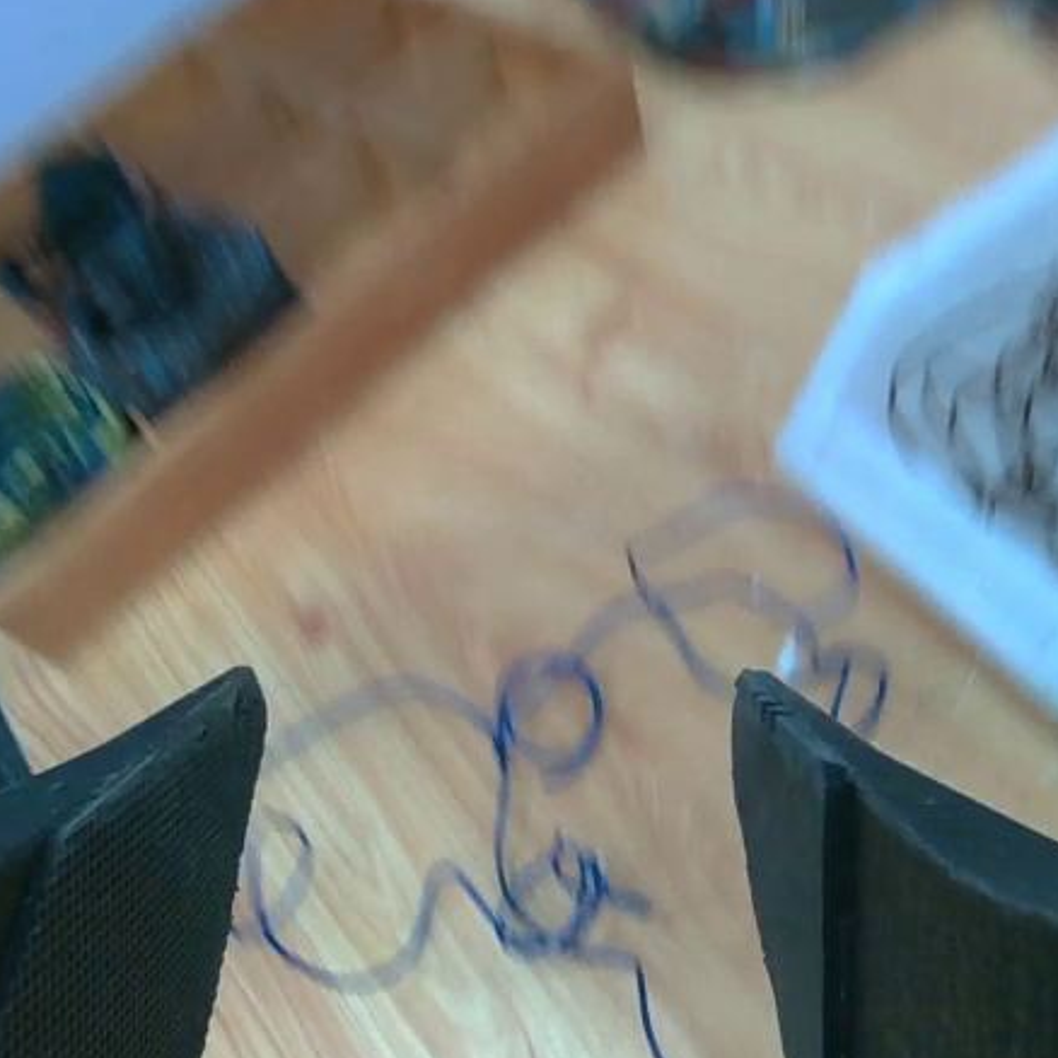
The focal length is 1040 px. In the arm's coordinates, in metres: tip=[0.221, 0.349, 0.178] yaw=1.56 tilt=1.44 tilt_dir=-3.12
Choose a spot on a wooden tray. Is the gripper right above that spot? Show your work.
Wooden tray: at (356, 114)
Spot straight below the gripper: (676, 959)
Offset right in the image ≈ -0.113 m
Offset up in the image ≈ 0.359 m
Image right, in the arm's axes = (cos(yaw), sin(yaw)) = (cos(1.56), sin(1.56)) = (0.011, 1.000)
Image up, in the arm's axes = (-sin(yaw), cos(yaw)) = (-1.000, 0.011)
Move = offset right × image right + offset up × image up = -0.113 × (0.011, 1.000) + 0.359 × (-1.000, 0.011) = (-0.360, -0.109) m
New position = tip + move = (0.221, 0.349) + (-0.360, -0.109) = (-0.139, 0.240) m
Distance to move = √((-0.360)² + (-0.109)²) = 0.376 m
Lined up (within 0.02 m)? 0.376 ≥ 0.02, so no
